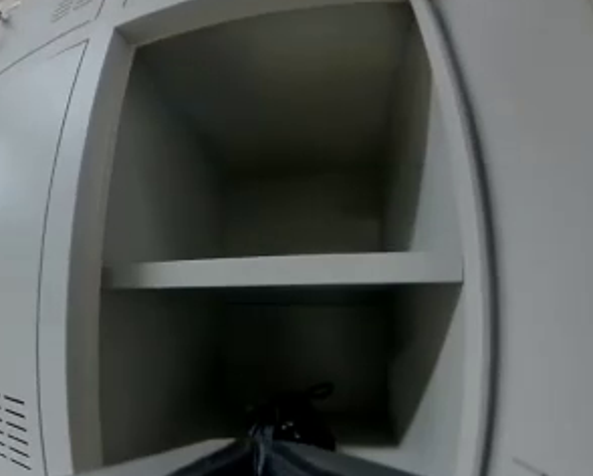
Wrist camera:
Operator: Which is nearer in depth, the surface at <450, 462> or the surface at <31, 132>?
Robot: surface at <450, 462>
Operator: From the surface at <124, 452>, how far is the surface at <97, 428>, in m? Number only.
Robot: 0.058
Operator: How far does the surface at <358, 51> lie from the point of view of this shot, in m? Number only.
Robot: 0.296
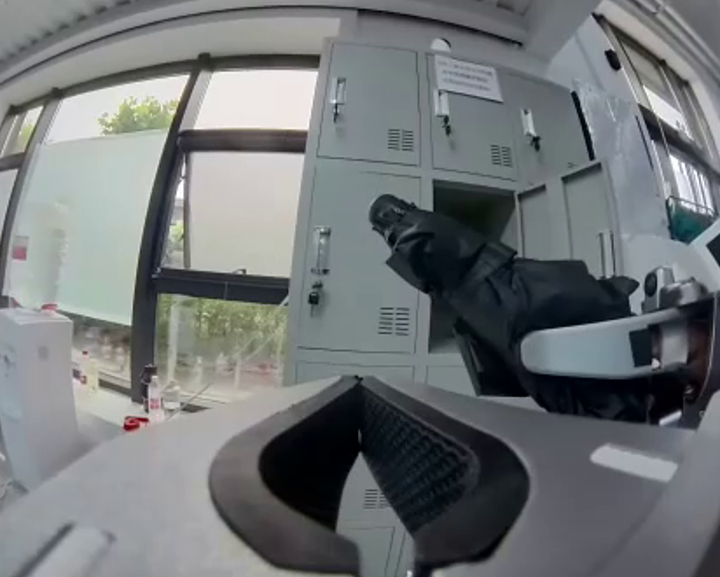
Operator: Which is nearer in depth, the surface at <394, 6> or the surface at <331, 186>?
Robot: surface at <331, 186>
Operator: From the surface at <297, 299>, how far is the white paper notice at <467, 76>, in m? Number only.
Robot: 0.833
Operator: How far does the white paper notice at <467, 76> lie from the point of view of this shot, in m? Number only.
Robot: 0.632
